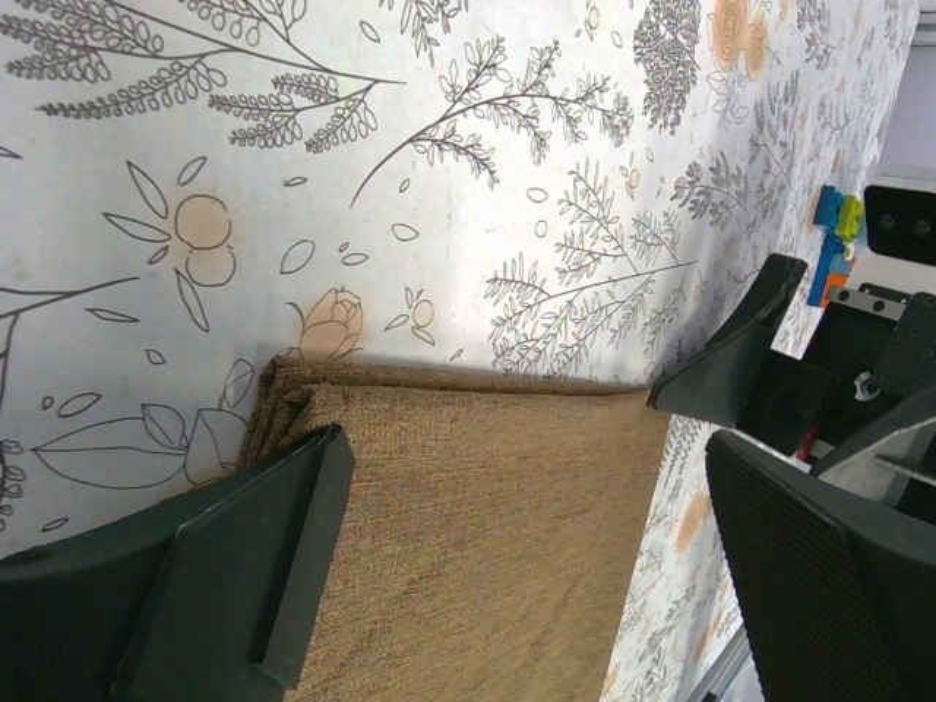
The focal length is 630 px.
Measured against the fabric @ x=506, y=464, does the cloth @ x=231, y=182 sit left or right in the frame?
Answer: left
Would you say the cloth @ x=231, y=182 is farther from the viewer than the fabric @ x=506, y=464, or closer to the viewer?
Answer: closer
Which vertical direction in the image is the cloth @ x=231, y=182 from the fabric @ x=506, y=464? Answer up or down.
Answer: up
